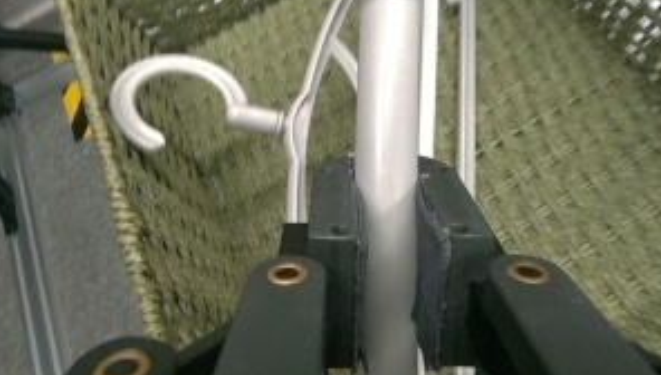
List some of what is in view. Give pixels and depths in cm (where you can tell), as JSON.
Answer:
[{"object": "woven basket", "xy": [575, 150], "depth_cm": 26.4}, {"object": "grey hanger", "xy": [389, 103]}]

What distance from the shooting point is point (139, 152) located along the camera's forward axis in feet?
0.73

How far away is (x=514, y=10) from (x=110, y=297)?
2.933ft

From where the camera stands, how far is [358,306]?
3.32 inches

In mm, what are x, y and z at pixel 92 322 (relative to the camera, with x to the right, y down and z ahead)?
(-452, 256, 928)

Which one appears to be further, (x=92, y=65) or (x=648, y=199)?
(x=648, y=199)

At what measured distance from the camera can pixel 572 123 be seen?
0.27 meters

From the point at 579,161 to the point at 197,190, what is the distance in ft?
0.70

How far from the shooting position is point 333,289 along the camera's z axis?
8.0cm

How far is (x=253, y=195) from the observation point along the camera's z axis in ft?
0.97

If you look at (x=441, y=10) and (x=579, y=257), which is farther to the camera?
(x=441, y=10)

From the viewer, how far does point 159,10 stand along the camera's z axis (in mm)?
314

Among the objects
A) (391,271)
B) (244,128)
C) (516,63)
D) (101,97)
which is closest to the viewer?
(391,271)

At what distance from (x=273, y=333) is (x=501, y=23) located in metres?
0.29

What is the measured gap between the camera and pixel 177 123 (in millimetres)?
309

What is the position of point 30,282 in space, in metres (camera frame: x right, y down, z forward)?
(-0.609, 0.192, 0.986)

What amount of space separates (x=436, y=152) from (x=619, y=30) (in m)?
0.12

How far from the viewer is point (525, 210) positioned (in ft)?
0.85
